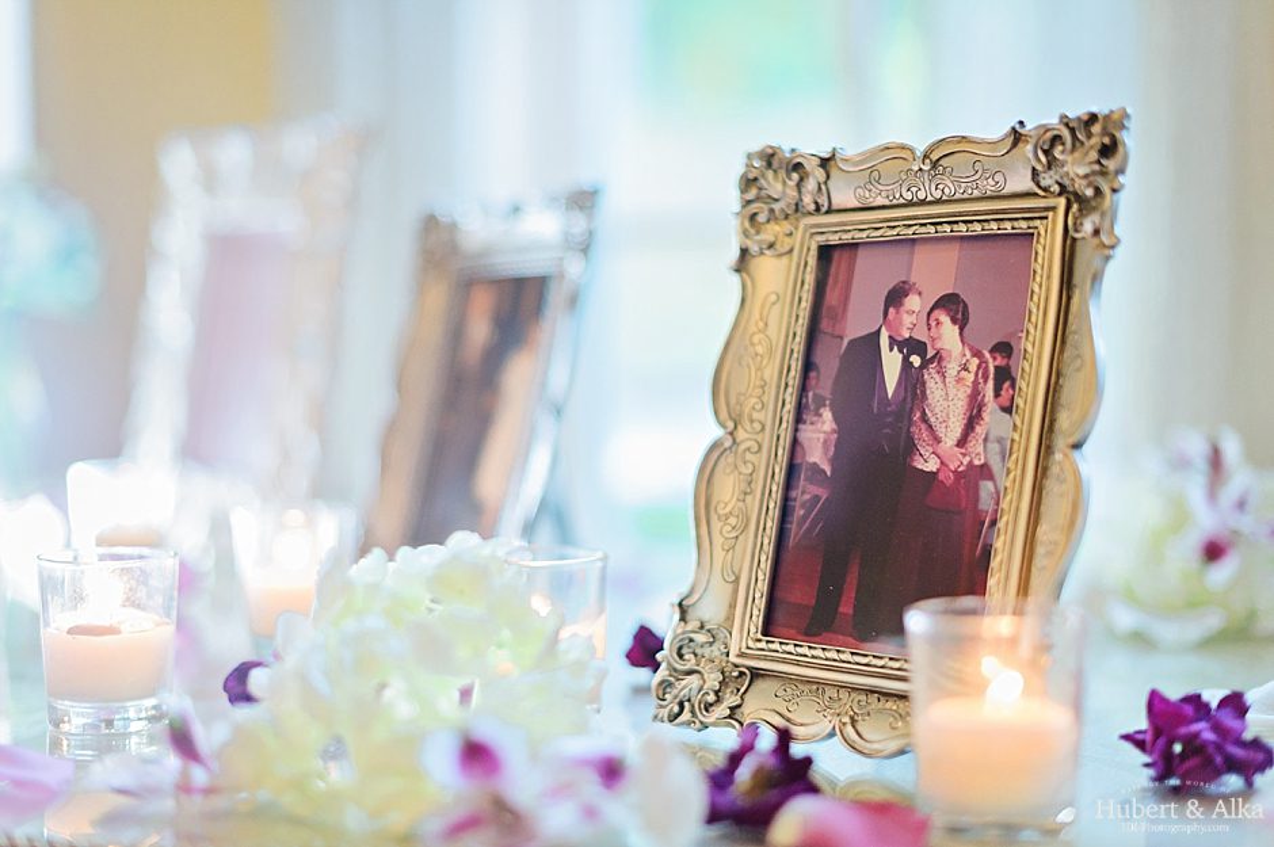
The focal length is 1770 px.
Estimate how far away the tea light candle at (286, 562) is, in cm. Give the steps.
Opposite edges: (269, 505), (269, 637)
Real size ≈ 6.5 cm
Size in the image = 637 - 505 = 132 px
Depth = focal length × real size / size in the image = 1770 × 6.5 / 132 = 87.2 cm
